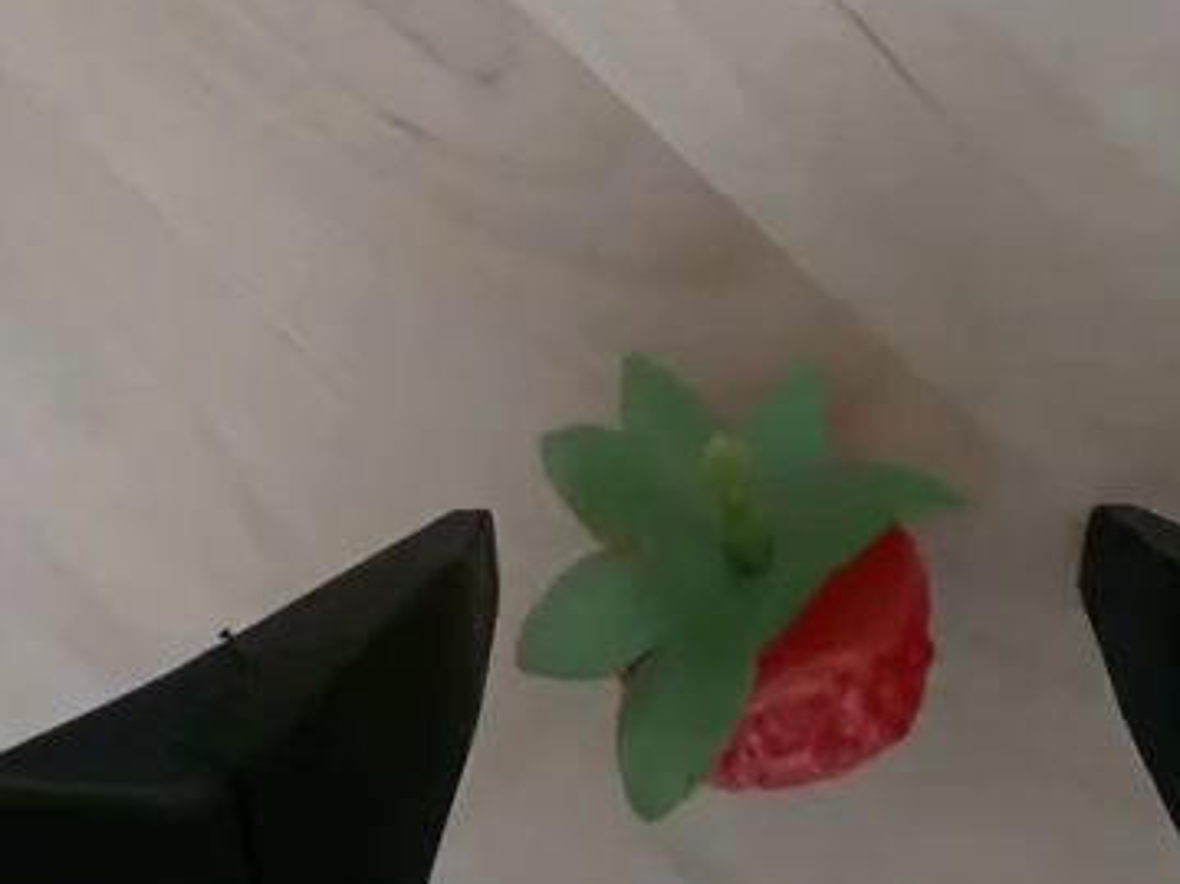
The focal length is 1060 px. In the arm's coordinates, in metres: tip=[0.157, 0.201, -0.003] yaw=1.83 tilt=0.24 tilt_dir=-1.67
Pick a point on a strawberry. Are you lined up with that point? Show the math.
Strawberry: at (751, 609)
Where the gripper would land: (789, 551)
Offset right in the image ≈ 0.000 m
Offset up in the image ≈ 0.004 m
Image right, in the arm's axes = (cos(yaw), sin(yaw)) = (cos(1.83), sin(1.83)) = (-0.256, 0.967)
Image up, in the arm's axes = (-sin(yaw), cos(yaw)) = (-0.967, -0.256)
Move = offset right × image right + offset up × image up = 0.000 × (-0.256, 0.967) + 0.004 × (-0.967, -0.256) = (-0.004, -0.001) m
Goal = tip + move = (0.157, 0.201) + (-0.004, -0.001) = (0.153, 0.200) m
Distance to move = √((-0.004)² + (-0.001)²) = 0.004 m
Lined up (within 0.02 m)? 0.004 < 0.02, so yes
